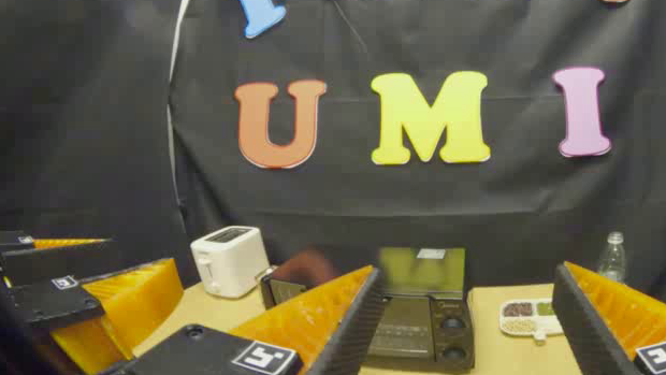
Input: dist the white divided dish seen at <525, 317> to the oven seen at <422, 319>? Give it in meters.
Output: 0.281 m
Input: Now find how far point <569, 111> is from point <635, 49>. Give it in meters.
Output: 0.338 m
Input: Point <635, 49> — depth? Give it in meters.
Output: 0.657 m
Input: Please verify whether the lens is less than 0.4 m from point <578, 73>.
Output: No
